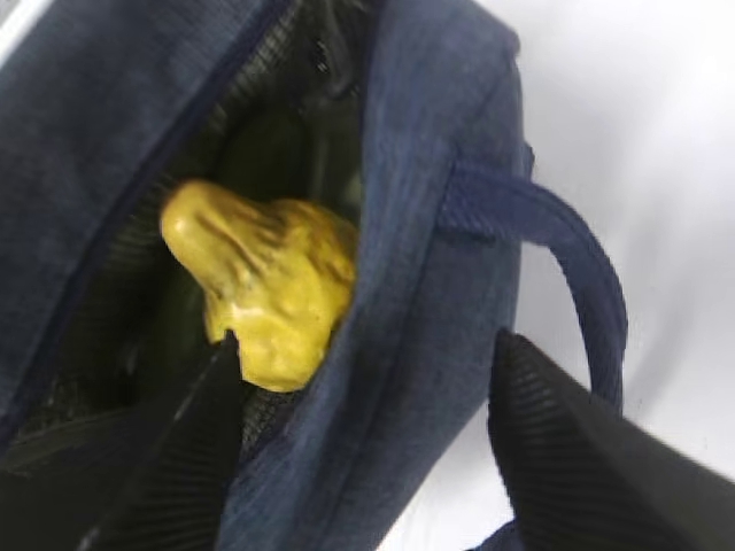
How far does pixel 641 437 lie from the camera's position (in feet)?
0.265

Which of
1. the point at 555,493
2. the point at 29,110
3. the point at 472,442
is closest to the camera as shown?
the point at 555,493

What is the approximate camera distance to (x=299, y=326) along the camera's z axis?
194 millimetres

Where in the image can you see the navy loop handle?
[574, 276]

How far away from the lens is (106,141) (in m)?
0.155

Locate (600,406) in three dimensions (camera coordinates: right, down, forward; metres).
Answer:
(0.036, 0.024, 0.089)

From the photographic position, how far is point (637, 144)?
0.287 meters

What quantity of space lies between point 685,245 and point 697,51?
10.4cm

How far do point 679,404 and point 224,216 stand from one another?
207 mm

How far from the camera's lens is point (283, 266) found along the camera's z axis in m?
0.195

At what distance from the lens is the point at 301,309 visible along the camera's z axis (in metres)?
0.195

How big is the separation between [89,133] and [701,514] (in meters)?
0.158

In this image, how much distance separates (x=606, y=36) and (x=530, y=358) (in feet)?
0.883

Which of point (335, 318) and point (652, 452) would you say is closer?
point (652, 452)

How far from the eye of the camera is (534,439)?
0.094m

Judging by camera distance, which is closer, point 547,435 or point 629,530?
point 629,530

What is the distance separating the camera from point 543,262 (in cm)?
28.8

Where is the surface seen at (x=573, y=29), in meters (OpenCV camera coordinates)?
(0.115, -0.127, 0.321)
